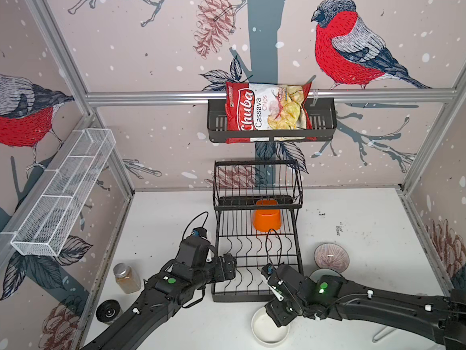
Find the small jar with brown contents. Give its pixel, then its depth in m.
(125, 277), 0.872 m
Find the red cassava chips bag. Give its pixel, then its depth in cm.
(255, 113), 88.8 cm
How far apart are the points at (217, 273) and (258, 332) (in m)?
0.249
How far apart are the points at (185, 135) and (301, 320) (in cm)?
76.0
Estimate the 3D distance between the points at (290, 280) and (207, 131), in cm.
52.8
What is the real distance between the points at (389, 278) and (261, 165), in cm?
63.4
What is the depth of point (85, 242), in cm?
97.6
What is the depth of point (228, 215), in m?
1.112
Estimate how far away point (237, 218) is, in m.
1.105
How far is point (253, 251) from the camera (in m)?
1.010
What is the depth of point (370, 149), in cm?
114.1
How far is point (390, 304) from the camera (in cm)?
50.6
